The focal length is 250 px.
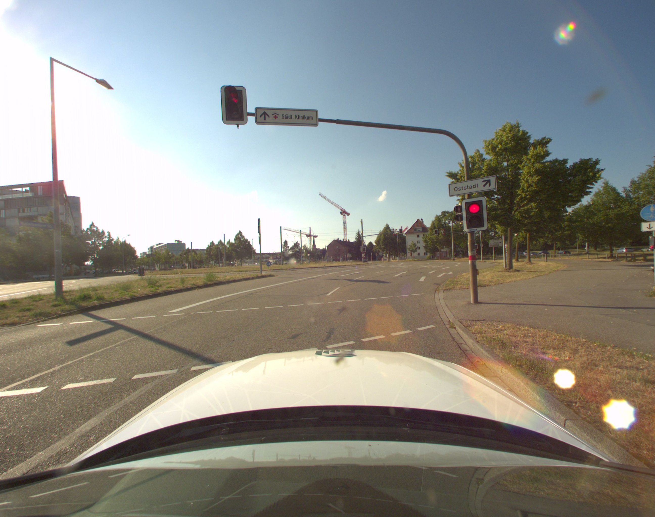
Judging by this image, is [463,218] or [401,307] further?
[463,218]

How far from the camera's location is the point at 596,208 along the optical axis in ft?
92.4

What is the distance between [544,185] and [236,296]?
55.8 ft

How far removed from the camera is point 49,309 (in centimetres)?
736

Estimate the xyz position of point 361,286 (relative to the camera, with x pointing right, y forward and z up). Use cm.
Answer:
(152, 1281, -153)

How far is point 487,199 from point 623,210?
1220cm

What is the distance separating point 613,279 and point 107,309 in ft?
63.4

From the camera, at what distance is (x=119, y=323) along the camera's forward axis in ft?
20.0

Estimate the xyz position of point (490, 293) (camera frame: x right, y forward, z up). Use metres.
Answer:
(5.81, 9.00, -1.32)

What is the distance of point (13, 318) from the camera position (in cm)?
682

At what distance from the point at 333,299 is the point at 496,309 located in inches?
199

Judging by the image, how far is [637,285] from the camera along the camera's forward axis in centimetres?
849

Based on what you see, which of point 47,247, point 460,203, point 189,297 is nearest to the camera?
point 189,297

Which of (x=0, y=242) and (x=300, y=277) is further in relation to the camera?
(x=0, y=242)

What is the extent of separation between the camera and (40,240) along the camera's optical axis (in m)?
45.6

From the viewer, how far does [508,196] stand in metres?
17.2

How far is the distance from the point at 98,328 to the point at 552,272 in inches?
829

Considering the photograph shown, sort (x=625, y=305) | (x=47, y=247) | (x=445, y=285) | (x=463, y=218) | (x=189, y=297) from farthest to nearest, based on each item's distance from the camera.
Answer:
(x=463, y=218), (x=47, y=247), (x=445, y=285), (x=189, y=297), (x=625, y=305)

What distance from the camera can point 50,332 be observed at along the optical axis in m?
5.48

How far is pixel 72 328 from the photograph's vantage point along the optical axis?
5817mm

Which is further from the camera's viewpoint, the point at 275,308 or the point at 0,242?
the point at 0,242

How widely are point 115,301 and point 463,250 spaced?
264ft

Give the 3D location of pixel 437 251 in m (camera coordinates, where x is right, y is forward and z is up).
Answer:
(31.86, 73.94, 1.65)
